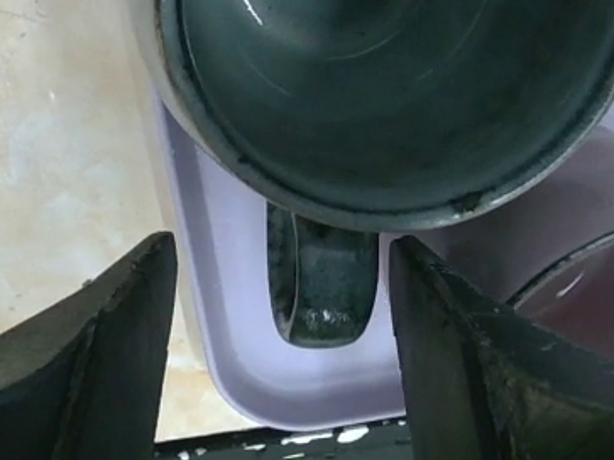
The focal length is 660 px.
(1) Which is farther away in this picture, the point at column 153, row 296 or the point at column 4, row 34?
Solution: point at column 4, row 34
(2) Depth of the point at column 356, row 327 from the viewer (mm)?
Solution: 139
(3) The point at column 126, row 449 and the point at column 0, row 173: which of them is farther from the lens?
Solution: point at column 0, row 173
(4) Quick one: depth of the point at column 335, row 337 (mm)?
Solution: 140
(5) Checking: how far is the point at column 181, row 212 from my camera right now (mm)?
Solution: 200
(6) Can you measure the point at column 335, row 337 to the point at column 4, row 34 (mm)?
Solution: 123
